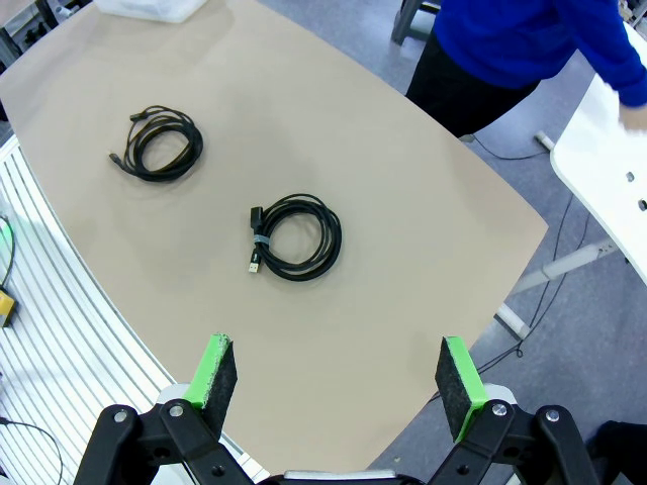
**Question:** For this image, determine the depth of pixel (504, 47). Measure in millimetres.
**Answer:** 545 millimetres

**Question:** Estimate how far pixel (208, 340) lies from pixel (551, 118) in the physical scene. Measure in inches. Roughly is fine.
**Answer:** 88 inches

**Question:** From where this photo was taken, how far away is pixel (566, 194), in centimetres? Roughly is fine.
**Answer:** 166 centimetres

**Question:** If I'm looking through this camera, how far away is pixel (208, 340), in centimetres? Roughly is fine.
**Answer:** 48 centimetres

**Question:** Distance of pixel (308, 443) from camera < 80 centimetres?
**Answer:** yes

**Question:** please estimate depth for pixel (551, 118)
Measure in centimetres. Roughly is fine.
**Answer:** 182 centimetres

